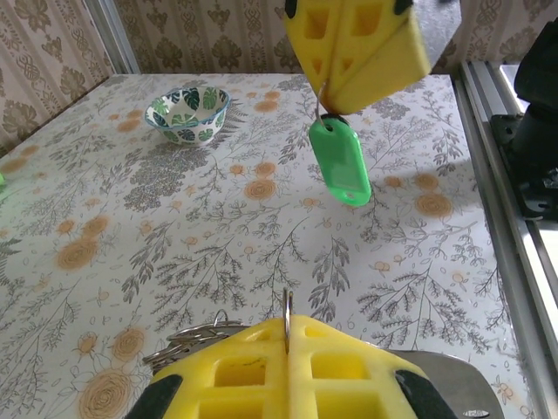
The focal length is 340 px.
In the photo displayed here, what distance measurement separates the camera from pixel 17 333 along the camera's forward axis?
0.311 meters

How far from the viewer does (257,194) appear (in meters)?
0.418

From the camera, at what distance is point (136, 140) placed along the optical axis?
54.1 cm

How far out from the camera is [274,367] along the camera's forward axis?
6.6 centimetres

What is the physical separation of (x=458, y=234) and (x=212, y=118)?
1.090 ft

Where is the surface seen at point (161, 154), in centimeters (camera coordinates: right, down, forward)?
(-17.9, -8.2, 50.3)

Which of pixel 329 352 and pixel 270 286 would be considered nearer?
pixel 329 352

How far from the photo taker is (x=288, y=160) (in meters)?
0.462

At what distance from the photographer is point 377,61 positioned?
0.113 metres

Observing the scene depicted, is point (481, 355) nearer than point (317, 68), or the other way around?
point (317, 68)

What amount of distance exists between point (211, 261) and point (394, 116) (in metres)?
0.355

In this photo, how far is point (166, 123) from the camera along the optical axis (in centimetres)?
52.0

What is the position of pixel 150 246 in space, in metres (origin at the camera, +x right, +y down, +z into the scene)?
(-0.145, 0.040, 0.373)

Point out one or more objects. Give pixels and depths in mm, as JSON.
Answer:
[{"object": "green key", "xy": [340, 166], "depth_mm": 140}]

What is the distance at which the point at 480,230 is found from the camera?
1.130 ft

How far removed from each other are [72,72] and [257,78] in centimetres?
37.5

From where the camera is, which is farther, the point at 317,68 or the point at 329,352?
the point at 317,68

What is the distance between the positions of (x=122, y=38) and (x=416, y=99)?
25.37 inches
